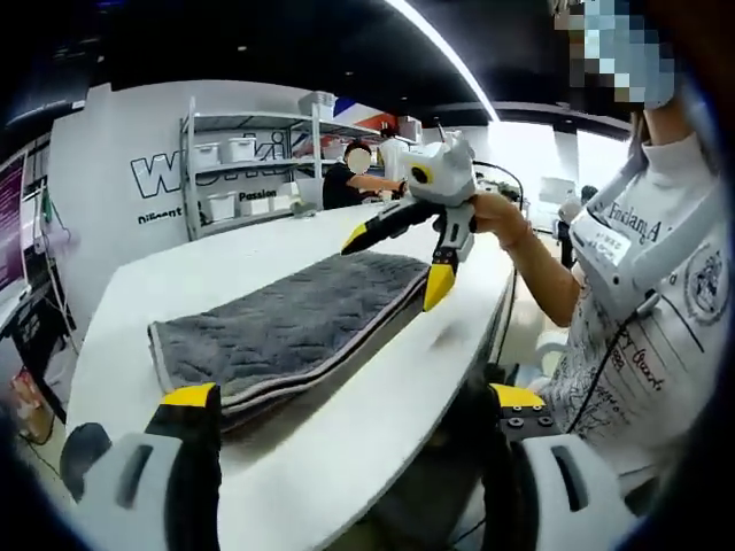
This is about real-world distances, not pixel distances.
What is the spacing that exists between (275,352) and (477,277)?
1.132ft

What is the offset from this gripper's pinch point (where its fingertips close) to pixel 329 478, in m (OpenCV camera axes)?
(-0.017, 0.071, -0.015)

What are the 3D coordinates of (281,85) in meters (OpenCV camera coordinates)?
(-1.166, -2.821, 2.582)

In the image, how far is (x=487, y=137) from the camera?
469.1cm

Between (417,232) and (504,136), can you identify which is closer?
(417,232)

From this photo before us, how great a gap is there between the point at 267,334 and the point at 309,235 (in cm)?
58.8

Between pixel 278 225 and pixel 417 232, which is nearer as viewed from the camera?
pixel 417 232

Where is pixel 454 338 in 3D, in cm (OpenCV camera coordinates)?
(9.9, 6.4, 24.0)

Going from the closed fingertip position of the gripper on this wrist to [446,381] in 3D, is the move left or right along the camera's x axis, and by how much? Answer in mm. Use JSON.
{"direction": "right", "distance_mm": 74}

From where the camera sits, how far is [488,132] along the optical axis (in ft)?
15.155

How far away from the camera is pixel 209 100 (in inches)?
75.07

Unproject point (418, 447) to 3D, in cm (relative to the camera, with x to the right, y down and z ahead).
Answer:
(3.8, 11.3, 13.0)

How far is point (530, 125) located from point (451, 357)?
6.390 meters

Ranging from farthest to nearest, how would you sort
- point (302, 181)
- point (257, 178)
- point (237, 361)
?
point (257, 178) > point (302, 181) > point (237, 361)

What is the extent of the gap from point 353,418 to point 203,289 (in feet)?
1.256

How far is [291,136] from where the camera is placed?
2991mm

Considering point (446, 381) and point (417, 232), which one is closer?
point (446, 381)

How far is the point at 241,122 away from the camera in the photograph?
2.066 m

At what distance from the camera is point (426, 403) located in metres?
0.164

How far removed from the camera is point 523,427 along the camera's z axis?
2.55 inches

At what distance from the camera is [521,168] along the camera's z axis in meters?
4.339

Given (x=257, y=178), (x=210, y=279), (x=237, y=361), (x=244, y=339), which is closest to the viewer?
(x=237, y=361)

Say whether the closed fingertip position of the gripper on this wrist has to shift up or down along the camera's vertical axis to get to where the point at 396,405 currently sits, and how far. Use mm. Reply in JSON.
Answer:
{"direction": "down", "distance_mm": 47}

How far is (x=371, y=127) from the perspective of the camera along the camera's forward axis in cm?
431.7

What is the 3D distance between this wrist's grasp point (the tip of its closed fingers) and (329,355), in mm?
85

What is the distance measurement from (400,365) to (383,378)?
0.023 meters

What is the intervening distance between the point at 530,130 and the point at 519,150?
638mm
